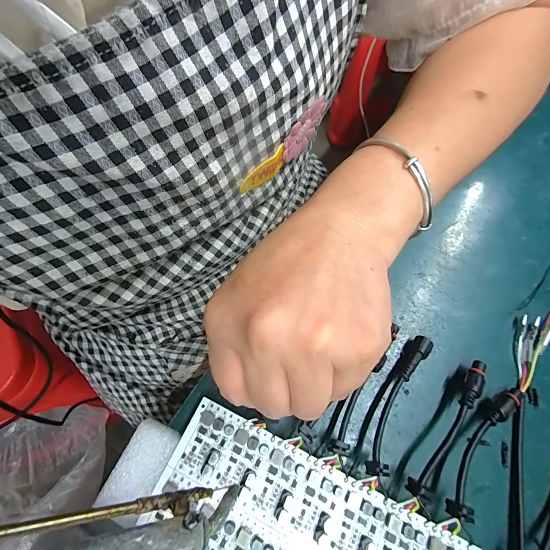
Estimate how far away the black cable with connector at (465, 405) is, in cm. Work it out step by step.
Edges: (484, 364), (412, 495)
Real size ~ 9.3 cm
Size in pixels = sqrt((484 - 412)**2 + (495 - 364)**2) = 149 px
Focal length ~ 300 px
Distance from the camera = focal length * real size / size in pixels = 300 * 9.3 / 149 = 18.7 cm
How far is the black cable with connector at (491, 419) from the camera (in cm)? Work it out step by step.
Edges: (512, 388), (458, 519)
Real size ~ 8.6 cm
Size in pixels = sqrt((512 - 458)**2 + (519 - 388)**2) = 142 px
Distance from the camera = focal length * real size / size in pixels = 300 * 8.6 / 142 = 18.2 cm
